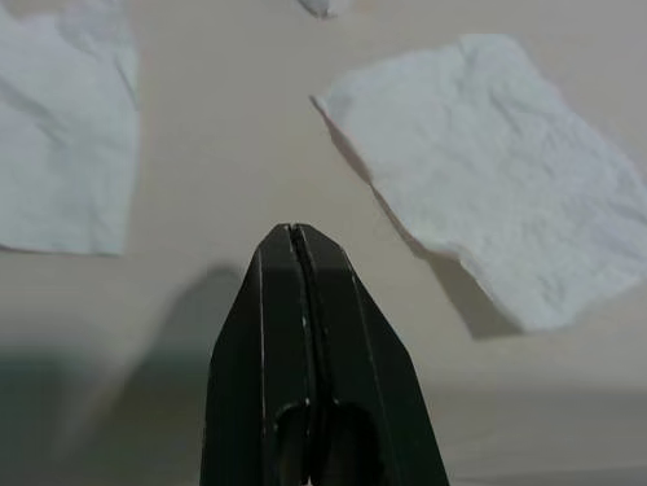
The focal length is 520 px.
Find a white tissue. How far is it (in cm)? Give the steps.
Location: (494, 175)
Edge pixels: (387, 61), (615, 294)
Apparent size = √((615 - 387)² + (294 - 61)²) = 326 px
Real size ≈ 10.3 cm
Depth = focal length · real size / apparent size = 520 · 10.3 / 326 = 16.4 cm
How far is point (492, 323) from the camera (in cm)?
14.4
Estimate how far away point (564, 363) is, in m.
0.142
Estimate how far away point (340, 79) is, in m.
0.183
